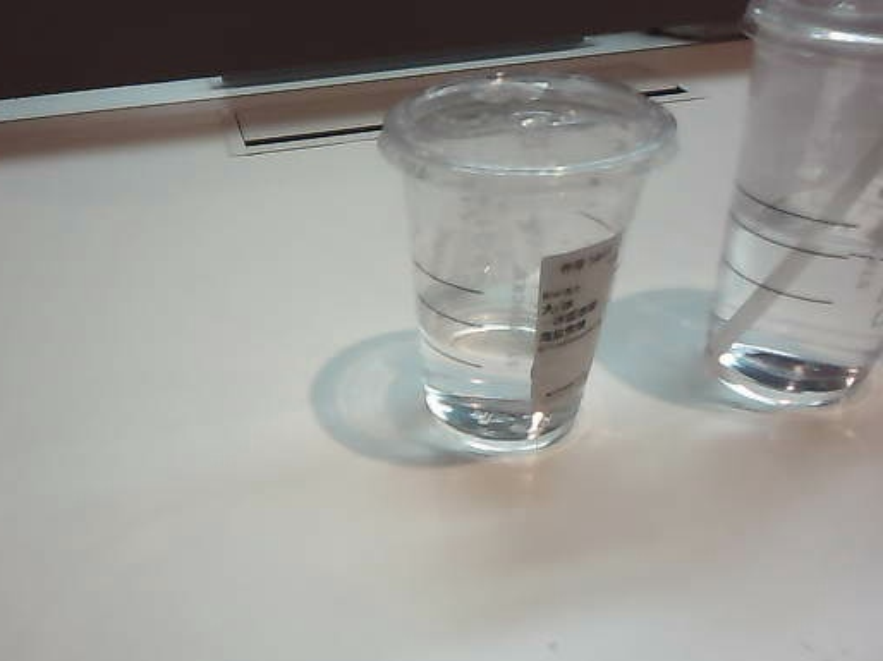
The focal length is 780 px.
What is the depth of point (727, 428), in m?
0.318
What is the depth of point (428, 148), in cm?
24.6
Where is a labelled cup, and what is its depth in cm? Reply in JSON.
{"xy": [523, 258], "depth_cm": 25.2}
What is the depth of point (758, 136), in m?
0.283
